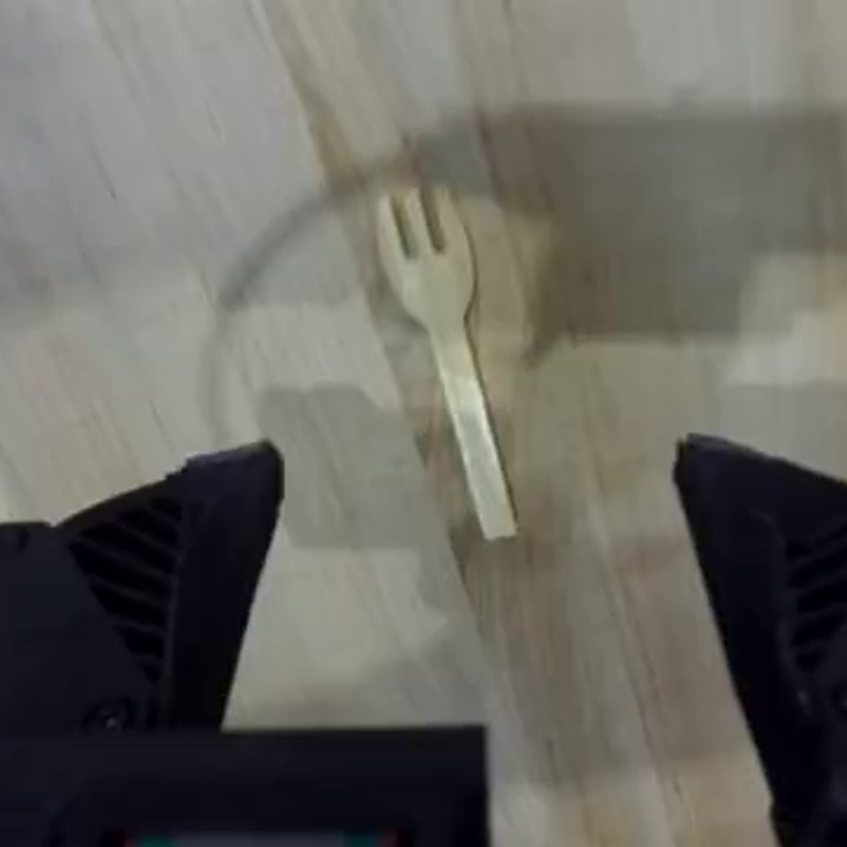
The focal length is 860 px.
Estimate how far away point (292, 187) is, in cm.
24.8
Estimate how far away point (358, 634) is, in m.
0.30
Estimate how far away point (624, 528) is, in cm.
28.5
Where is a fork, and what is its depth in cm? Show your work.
Pixel: (419, 227)
Endpoints: (407, 188), (507, 536)
Apparent size = sqrt((507 - 407)^2 + (536 - 188)^2) = 362 px
Real size: about 11.3 cm
Depth = focal length * real size / apparent size = 860 * 11.3 / 362 = 26.8 cm
